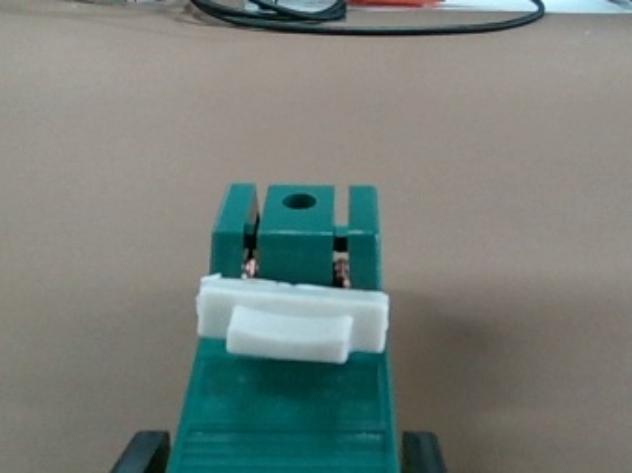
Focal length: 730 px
**Question:** For this photo, is point (x=328, y=202) or point (x=202, y=464) closer to the camera? Return JSON.
**Answer:** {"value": "point (x=202, y=464)"}

**Question:** I'd like the distance from the camera to point (x=40, y=124). (Unit: centimeters) Return JSON.
**Answer:** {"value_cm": 36.4}

**Question:** Looking at this photo, what's the depth of point (x=79, y=444)? (Unit: centimeters) Return JSON.
**Answer:** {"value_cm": 18.0}

**Question:** Point (x=436, y=429) or point (x=21, y=217), farther from camera? Return JSON.
**Answer:** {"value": "point (x=21, y=217)"}

**Question:** Would point (x=40, y=193) be more than 70 cm from the camera in this shot? Return JSON.
**Answer:** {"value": false}

